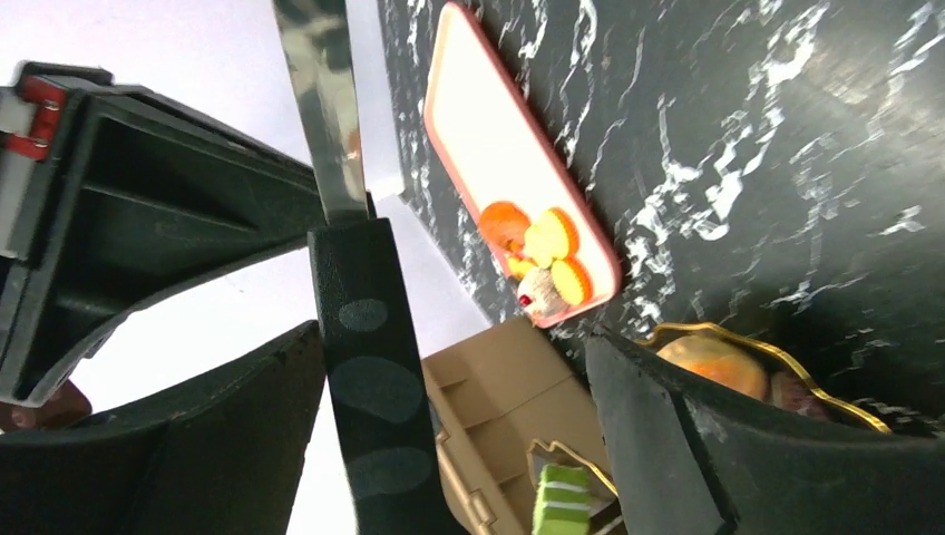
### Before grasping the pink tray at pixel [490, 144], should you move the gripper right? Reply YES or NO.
YES.

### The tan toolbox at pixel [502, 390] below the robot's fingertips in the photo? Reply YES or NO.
YES.

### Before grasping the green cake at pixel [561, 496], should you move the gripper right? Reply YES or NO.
YES.

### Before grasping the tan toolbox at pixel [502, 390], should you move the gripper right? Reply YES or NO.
YES.

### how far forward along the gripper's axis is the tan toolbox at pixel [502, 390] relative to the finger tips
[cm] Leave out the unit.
16.3

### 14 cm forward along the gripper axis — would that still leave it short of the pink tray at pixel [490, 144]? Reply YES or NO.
YES.

